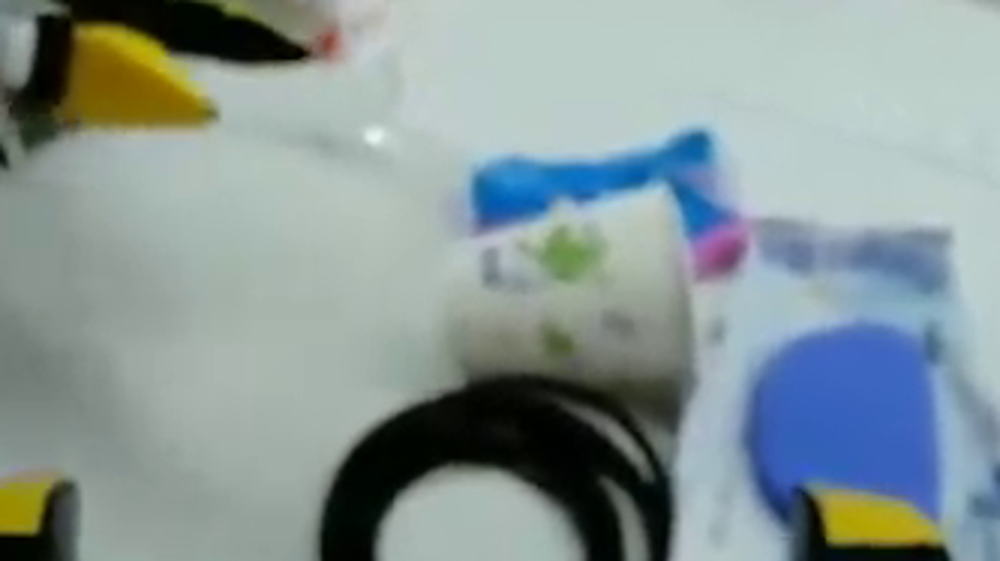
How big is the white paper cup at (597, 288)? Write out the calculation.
Actual size: about 7.9 cm
Edge pixels: (451, 288), (689, 288)
Size in pixels = 689 - 451 = 238 px
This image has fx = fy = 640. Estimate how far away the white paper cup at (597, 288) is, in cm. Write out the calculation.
Distance from the camera = focal length * actual size / size in pixels = 640 * 7.9 / 238 = 21.2 cm
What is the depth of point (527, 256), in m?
0.209
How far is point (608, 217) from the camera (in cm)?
20.9
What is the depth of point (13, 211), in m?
0.440
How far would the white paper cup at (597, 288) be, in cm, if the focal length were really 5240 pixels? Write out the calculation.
Distance from the camera = focal length * actual size / size in pixels = 5240 * 7.9 / 238 = 173.9 cm
